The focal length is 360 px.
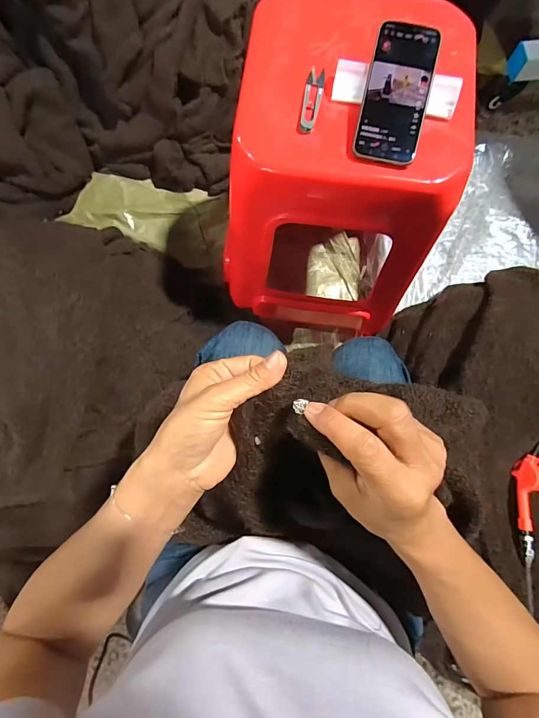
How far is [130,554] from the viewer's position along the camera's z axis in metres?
0.279

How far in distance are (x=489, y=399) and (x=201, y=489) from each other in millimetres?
594

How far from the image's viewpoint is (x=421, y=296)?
3.086 ft

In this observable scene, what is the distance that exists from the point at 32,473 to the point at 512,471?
2.772 feet

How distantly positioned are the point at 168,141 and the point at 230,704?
1075 millimetres

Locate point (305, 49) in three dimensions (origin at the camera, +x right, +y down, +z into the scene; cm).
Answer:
(4.8, -41.1, 48.4)

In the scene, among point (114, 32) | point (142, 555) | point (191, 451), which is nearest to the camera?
point (191, 451)

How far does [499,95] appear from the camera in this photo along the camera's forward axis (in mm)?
1037

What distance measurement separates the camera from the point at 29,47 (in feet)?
2.838

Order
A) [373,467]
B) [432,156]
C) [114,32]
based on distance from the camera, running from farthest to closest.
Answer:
[114,32] > [432,156] > [373,467]

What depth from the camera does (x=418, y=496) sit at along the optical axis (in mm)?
215

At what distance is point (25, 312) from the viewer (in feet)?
1.852

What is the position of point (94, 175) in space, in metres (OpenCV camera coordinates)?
(-0.483, -0.507, 1.004)

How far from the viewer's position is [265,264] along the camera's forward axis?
2.075 feet

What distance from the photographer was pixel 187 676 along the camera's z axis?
0.686 ft

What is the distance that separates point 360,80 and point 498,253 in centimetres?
73.5

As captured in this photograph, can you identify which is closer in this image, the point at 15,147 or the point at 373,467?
the point at 373,467

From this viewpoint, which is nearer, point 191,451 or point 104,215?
point 191,451

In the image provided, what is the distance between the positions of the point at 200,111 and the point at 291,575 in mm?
1023

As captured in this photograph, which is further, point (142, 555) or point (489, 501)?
point (489, 501)

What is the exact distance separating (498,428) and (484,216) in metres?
0.638

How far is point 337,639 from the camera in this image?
0.262m

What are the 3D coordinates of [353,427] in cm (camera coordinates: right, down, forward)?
(5.0, 4.1, 21.8)
